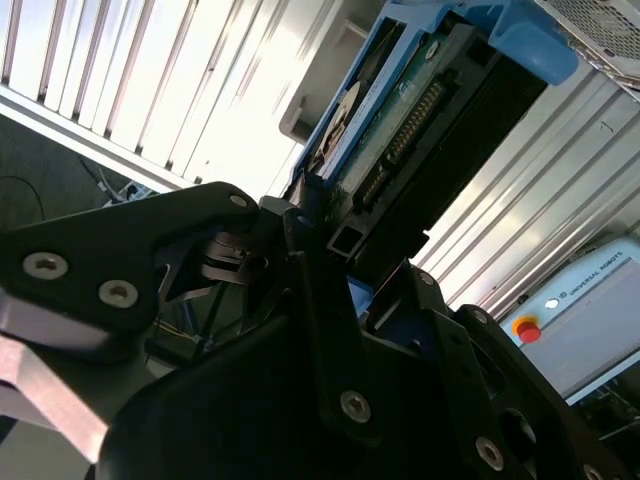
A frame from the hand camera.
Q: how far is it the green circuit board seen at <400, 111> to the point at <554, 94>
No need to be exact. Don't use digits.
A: forty-two centimetres
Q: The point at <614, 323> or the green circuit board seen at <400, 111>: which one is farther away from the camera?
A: the point at <614, 323>
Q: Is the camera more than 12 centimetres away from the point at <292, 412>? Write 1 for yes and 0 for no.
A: 0
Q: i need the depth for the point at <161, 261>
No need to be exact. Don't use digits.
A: nine centimetres
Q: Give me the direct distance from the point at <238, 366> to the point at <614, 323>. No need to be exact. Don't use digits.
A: sixty-six centimetres
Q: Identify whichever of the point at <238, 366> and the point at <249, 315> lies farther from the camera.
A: the point at <249, 315>
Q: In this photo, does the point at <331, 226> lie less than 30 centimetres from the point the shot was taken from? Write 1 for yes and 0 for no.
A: 1
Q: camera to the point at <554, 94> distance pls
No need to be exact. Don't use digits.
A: forty-four centimetres
